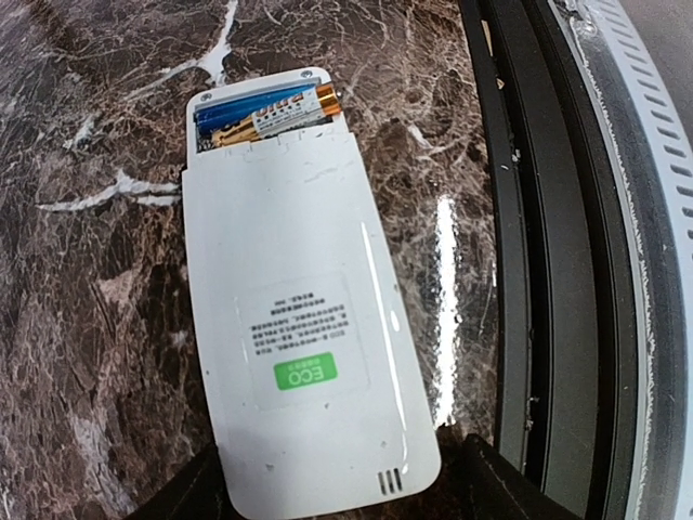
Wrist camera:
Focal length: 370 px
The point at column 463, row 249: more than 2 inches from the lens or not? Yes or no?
Yes.
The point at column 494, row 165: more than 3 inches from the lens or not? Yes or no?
Yes.
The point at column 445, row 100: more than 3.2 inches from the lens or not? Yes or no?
Yes.
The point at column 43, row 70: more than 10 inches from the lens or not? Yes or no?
No.
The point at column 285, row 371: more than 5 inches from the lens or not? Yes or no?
No.
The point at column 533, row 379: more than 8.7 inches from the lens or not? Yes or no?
No.
